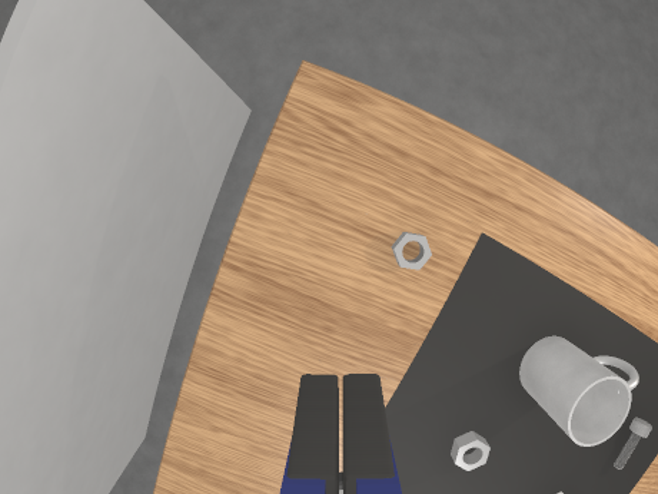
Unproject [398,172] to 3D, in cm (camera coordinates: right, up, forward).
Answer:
(6.5, 7.1, 40.4)

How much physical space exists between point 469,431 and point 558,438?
0.421 feet

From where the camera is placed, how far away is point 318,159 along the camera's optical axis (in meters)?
0.402

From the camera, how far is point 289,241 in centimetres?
41.2

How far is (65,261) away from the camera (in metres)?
0.432

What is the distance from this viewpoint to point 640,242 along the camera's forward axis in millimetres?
415

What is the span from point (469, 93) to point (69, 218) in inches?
38.67

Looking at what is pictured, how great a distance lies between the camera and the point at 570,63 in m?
1.036

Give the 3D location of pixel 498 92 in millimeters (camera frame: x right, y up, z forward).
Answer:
(448, 421, 1050)

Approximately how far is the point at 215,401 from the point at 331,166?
272 mm

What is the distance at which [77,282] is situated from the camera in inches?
18.94

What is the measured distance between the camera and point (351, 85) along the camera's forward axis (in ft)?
1.287

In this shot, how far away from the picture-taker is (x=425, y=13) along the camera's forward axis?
102.1 centimetres
